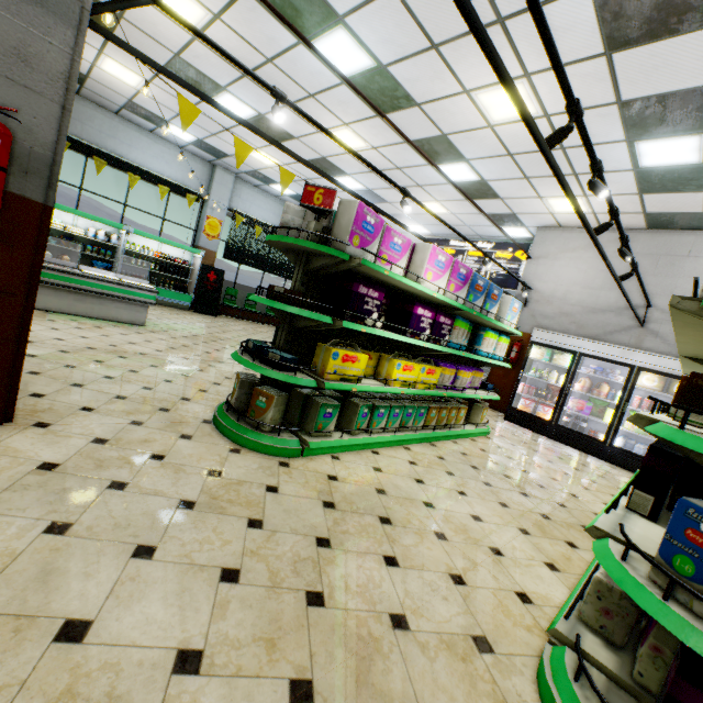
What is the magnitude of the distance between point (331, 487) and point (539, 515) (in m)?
2.23

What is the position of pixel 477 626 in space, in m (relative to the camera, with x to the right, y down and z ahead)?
(0.68, 1.48, 1.89)

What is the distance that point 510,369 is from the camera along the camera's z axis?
9.40m

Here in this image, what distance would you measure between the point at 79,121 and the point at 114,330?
7454mm

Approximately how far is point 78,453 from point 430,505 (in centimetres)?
273

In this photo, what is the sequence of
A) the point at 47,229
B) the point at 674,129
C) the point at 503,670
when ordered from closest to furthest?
the point at 503,670 → the point at 47,229 → the point at 674,129

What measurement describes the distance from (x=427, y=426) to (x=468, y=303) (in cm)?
177

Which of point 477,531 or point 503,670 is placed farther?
point 477,531

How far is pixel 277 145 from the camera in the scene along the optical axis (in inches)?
146

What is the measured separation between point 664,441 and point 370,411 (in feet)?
8.89

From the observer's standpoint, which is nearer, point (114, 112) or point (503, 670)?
point (503, 670)

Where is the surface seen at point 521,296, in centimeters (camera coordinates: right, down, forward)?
(456, -149, 944)

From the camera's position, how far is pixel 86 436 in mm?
2629

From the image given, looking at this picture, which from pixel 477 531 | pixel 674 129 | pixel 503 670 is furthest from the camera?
pixel 674 129

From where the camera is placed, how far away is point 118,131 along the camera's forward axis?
10.1m

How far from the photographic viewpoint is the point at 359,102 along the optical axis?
616cm

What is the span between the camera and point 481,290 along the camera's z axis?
4910 mm

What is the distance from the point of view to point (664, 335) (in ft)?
24.1

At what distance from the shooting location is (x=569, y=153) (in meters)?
5.89

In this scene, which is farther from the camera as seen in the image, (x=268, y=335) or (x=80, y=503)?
(x=268, y=335)

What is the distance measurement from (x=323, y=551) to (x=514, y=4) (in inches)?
214

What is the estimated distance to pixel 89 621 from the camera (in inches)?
53.8

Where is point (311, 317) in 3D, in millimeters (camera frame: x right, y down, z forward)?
(-353, -295, 3096)
